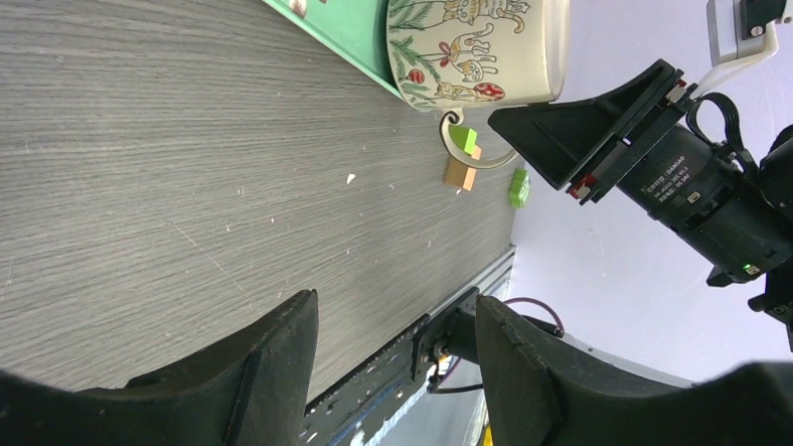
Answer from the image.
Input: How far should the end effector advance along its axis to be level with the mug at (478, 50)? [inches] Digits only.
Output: 7.8
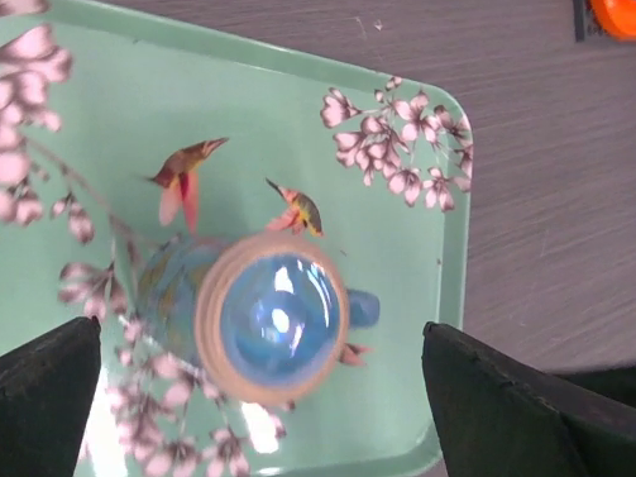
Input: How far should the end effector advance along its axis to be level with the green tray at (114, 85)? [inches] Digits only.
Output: 8.4
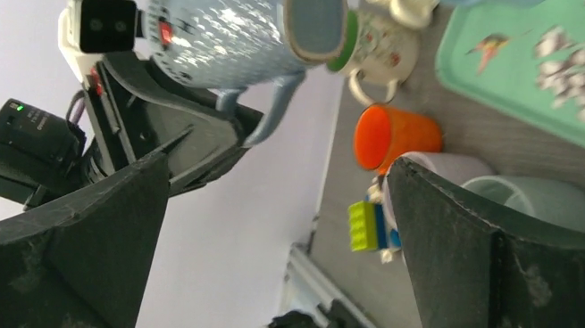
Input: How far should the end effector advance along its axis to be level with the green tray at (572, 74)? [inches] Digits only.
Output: 7.1
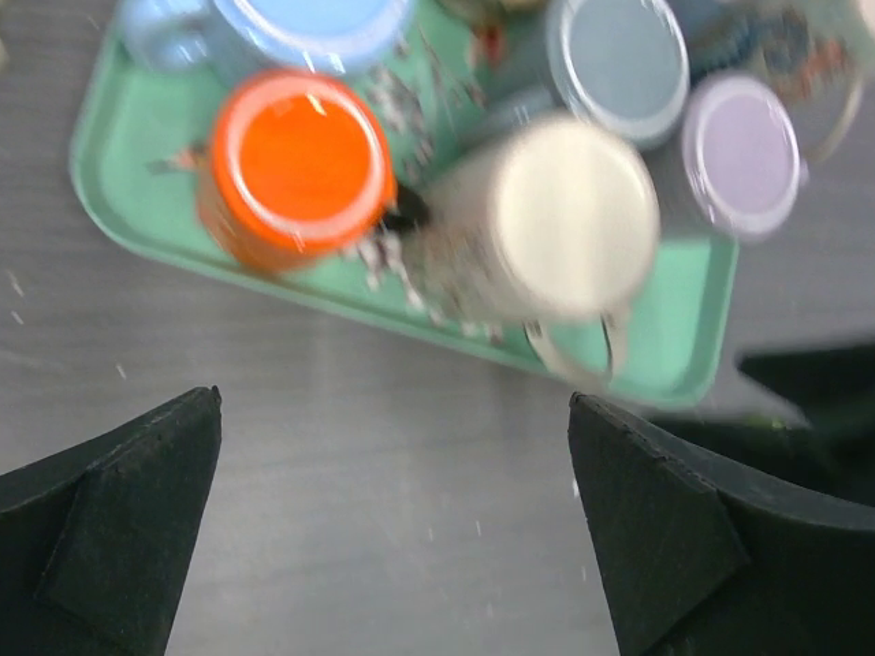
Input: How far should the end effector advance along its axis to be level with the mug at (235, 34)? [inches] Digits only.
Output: 7.4
